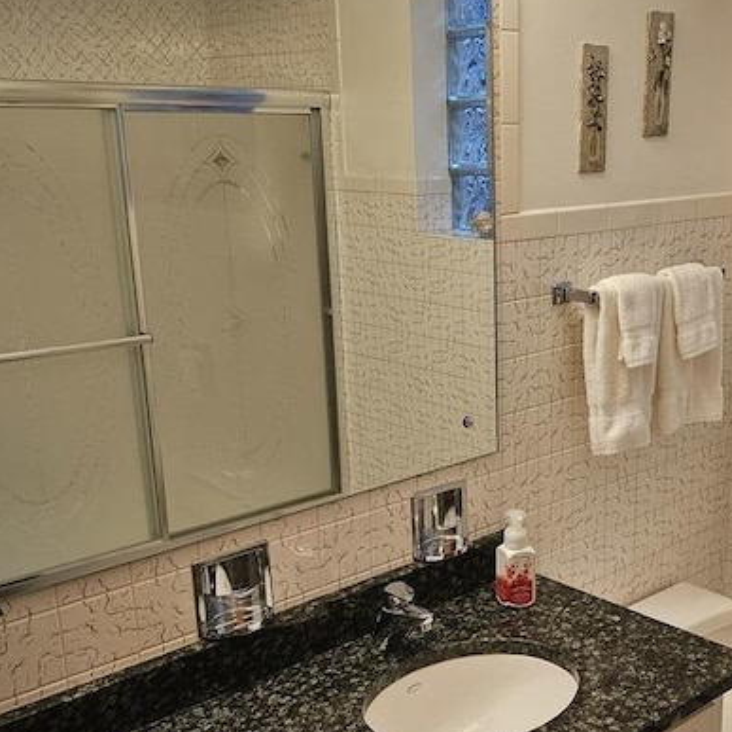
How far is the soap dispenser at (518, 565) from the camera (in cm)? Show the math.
Opposite edges: (515, 508), (515, 610)
True size ≈ 18.3 cm
Size in the image = 610 - 508 = 102 px
Focal length ≈ 1070 px
Distance = focal length × true size / size in the image = 1070 × 18.3 / 102 = 192.0 cm
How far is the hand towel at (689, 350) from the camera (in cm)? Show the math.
Opposite edges: (690, 263), (689, 427)
True size ≈ 33.5 cm
Size in the image = √((690 - 689)² + (427 - 263)²) = 164 px
Distance = focal length × true size / size in the image = 1070 × 33.5 / 164 = 218.6 cm
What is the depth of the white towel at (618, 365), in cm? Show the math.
Opposite edges: (623, 274), (623, 453)
True size ≈ 34.3 cm
Size in the image = 453 - 274 = 179 px
Distance = focal length × true size / size in the image = 1070 × 34.3 / 179 = 205.0 cm
